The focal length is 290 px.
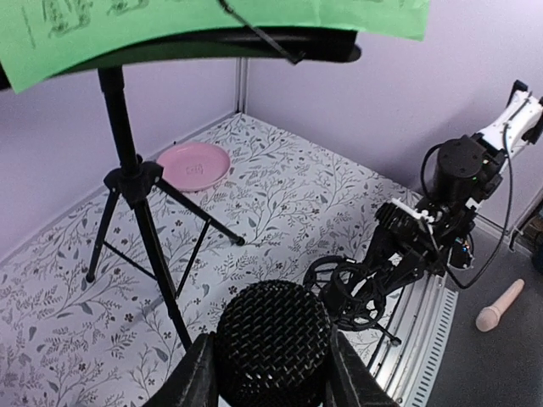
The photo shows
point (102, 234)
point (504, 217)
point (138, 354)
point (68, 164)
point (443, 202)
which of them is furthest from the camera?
point (504, 217)

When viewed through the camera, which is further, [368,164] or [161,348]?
[368,164]

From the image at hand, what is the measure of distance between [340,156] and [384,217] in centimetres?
60.3

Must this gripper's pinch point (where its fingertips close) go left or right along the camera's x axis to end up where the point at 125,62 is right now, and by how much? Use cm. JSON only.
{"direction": "left", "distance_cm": 9.6}

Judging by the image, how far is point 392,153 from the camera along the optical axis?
0.80 meters

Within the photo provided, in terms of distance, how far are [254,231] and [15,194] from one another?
548 mm

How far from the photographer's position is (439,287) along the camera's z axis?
53.6 centimetres

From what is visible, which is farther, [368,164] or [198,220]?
[368,164]

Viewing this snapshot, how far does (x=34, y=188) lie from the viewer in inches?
19.72

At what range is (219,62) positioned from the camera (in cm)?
84.3

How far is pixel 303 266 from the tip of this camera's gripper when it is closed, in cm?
47.9

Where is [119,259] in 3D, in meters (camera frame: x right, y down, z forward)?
(-0.302, 0.122, 0.524)

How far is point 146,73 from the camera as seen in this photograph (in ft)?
2.10

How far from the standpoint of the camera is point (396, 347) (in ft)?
1.44

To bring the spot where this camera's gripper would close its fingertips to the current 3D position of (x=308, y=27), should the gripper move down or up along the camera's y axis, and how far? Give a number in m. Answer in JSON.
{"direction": "up", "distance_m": 0.169}

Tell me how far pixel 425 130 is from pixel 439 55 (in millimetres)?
213

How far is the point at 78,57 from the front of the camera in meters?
0.14

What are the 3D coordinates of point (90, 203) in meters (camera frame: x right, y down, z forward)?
(-0.438, 0.011, 0.620)

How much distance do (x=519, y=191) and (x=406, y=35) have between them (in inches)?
29.26

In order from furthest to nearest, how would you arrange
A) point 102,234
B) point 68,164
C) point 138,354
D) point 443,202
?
1. point 68,164
2. point 138,354
3. point 102,234
4. point 443,202

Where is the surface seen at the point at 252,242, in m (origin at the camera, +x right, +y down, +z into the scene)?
(-0.033, 0.090, 0.592)

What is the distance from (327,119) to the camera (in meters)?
0.88

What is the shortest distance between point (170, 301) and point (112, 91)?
23.9cm

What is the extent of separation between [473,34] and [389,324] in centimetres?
67.8

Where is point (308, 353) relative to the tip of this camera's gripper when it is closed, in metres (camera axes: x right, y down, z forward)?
(0.011, -0.006, -0.017)

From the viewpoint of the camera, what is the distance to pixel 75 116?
529 mm

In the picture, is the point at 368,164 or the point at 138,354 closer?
the point at 138,354
